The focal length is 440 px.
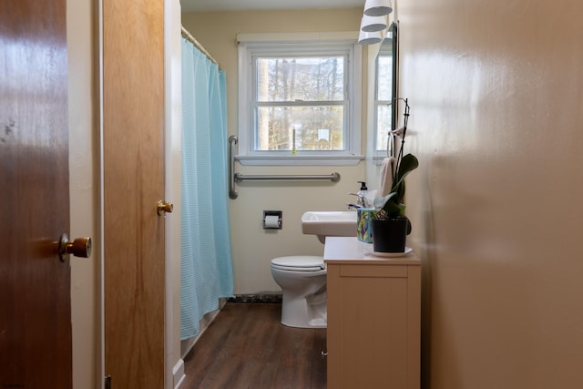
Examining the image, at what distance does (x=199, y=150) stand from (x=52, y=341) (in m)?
1.93

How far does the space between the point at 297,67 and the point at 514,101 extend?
283 cm

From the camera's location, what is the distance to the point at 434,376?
57.0 inches

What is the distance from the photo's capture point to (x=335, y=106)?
3475 millimetres

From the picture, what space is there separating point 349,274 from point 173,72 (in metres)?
1.24

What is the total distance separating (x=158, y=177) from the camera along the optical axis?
6.11ft

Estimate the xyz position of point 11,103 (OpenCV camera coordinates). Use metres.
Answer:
(-0.46, -0.15, 0.73)

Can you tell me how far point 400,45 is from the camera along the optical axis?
2045 mm

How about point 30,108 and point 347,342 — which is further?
point 347,342

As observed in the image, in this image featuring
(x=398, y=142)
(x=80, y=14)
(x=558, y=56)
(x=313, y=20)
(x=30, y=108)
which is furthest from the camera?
(x=313, y=20)

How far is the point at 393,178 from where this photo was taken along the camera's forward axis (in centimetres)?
163

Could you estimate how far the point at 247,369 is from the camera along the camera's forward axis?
7.66 feet

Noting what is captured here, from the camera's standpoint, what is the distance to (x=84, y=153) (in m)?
1.24

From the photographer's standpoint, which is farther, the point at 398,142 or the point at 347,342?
the point at 398,142

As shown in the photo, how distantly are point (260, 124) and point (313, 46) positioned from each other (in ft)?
2.38

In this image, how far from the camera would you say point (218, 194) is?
3.15 metres

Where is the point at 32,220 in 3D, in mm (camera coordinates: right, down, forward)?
(-468, 46, 803)

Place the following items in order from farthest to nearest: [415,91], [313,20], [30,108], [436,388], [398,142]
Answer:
[313,20], [398,142], [415,91], [436,388], [30,108]

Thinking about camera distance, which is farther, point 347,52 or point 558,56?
point 347,52

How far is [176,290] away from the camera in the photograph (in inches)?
82.7

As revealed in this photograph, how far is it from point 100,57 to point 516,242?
118cm

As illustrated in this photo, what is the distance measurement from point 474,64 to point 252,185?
2.56 metres

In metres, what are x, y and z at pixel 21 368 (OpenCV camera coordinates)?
(-0.46, 0.29, 0.75)
